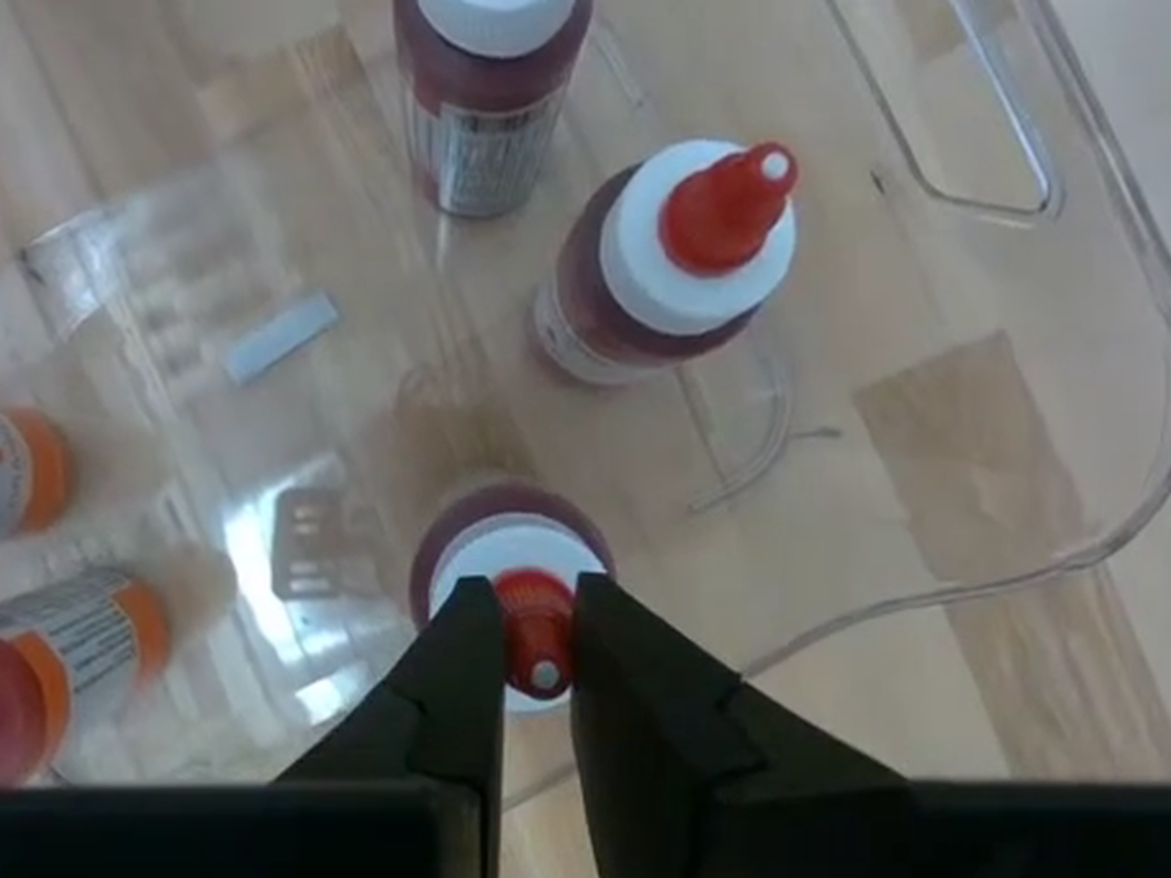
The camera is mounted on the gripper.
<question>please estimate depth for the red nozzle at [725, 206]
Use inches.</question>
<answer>Roughly 4.4 inches.</answer>
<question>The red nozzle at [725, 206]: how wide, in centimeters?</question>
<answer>Roughly 1.4 centimeters.</answer>
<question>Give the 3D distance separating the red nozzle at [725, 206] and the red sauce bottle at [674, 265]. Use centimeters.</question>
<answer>Roughly 1.4 centimeters.</answer>
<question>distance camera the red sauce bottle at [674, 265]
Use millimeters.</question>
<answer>Roughly 125 millimeters.</answer>
